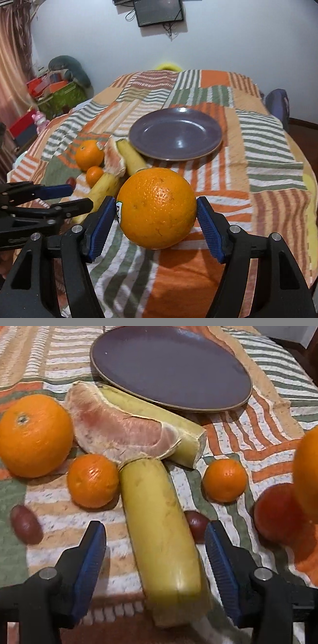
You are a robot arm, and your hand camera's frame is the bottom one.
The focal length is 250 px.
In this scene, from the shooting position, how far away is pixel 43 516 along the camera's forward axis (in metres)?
0.155

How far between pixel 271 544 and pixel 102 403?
0.570 feet

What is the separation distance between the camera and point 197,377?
26.2cm

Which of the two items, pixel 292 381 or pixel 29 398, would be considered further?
pixel 292 381

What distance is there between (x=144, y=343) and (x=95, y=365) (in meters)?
0.098

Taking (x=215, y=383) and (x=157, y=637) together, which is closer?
(x=157, y=637)

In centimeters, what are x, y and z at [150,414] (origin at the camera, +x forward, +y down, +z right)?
(18.3, -5.4, -0.7)

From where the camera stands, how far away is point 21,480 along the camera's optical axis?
0.550ft

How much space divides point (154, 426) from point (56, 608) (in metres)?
0.134

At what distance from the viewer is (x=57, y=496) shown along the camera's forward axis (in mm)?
165

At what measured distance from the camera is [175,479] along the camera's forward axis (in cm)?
18.9

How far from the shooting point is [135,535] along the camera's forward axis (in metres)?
0.142

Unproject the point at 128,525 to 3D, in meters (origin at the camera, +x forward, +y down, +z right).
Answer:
(0.152, 0.026, -0.019)

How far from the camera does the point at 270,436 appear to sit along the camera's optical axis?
254 millimetres

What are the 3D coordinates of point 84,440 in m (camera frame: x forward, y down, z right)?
(0.186, -0.035, -0.059)

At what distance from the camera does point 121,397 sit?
19.1 cm

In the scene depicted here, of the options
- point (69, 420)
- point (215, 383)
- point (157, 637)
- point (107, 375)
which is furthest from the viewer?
point (215, 383)

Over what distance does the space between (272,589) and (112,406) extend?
16.3 centimetres

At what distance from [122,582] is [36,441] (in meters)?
0.107

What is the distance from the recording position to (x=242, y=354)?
0.329 m

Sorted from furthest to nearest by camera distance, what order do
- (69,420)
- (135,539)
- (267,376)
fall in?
(267,376) > (69,420) > (135,539)

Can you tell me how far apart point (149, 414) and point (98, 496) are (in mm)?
74

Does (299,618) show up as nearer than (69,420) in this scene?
Yes
